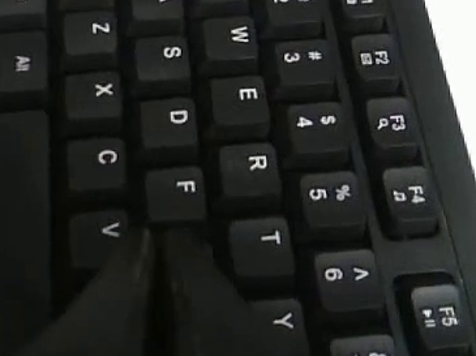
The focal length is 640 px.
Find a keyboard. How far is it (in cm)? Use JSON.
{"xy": [200, 52], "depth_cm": 17.4}
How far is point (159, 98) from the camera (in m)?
0.171
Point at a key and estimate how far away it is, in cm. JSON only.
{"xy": [17, 56], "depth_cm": 17.4}
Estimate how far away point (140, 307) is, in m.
0.086
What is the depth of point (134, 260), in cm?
10.0
